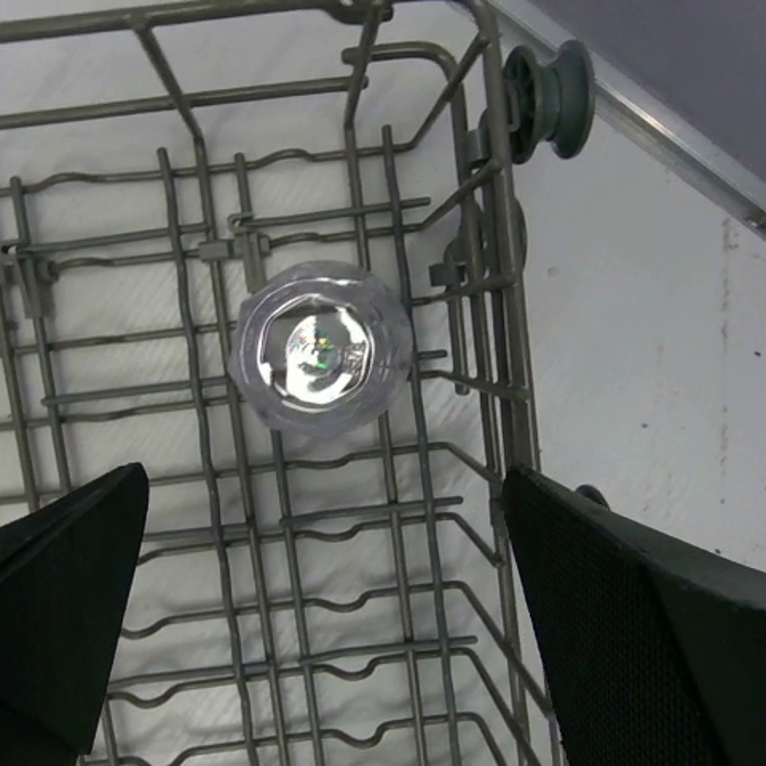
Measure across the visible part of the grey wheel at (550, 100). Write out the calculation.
Physical span ≈ 2.1 cm
Edge pixels: (506, 105), (594, 97)
Apparent span = √((594 - 506)² + (105 - 97)²) = 88 px
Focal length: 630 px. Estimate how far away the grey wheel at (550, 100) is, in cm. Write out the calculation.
Depth = focal length × physical span / apparent span = 630 × 2.1 / 88 = 15.0 cm
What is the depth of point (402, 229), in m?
0.24
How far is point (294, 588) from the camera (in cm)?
25.4
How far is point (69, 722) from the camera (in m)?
0.10
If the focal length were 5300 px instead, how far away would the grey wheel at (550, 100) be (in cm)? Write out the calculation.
Depth = focal length × physical span / apparent span = 5300 × 2.1 / 88 = 126.5 cm
